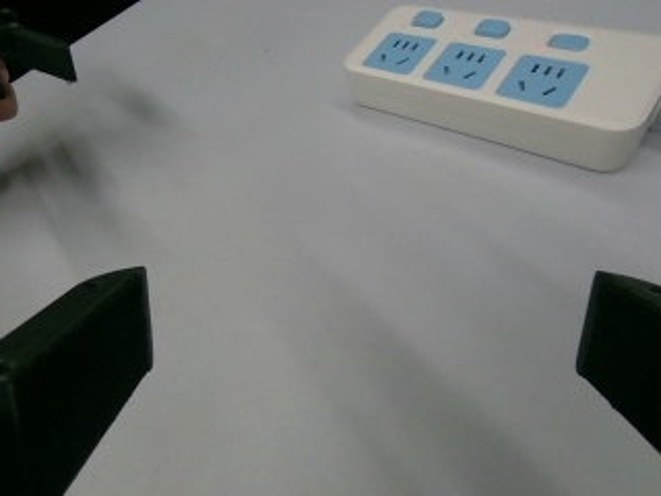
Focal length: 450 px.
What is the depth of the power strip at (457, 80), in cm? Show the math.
Real size ≈ 16.0 cm
Opposite edges: (345, 67), (657, 105)
Size in the image = sqrt((657 - 345)^2 + (105 - 67)^2) = 314 px
Depth = focal length * real size / size in the image = 450 * 16.0 / 314 = 22.9 cm
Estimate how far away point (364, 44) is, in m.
0.282
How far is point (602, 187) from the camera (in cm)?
21.3
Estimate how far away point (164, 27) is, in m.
0.441
